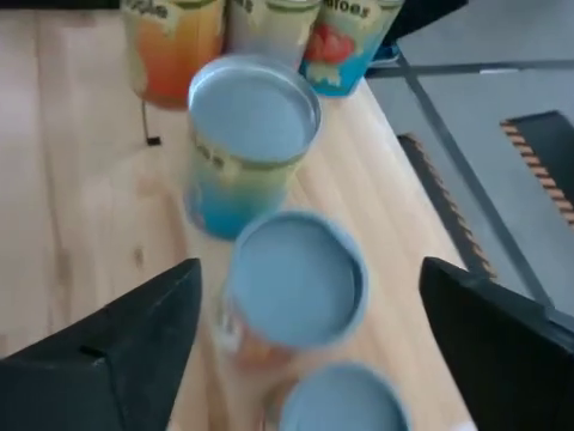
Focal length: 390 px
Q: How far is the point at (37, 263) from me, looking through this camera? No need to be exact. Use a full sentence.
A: The estimated depth of the point at (37, 263) from the camera is 361 mm.
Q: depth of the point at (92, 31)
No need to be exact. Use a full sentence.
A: The point at (92, 31) sits 506 mm from the camera.
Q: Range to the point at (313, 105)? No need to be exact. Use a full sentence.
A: The camera sees the point at (313, 105) at a depth of 205 mm.
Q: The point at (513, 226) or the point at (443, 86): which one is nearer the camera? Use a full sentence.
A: Depth-wise, of the point at (513, 226) and the point at (443, 86), the nearer is the point at (513, 226).
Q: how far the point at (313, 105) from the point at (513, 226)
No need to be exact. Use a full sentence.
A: The direct distance between the point at (313, 105) and the point at (513, 226) works out to 1656 mm.
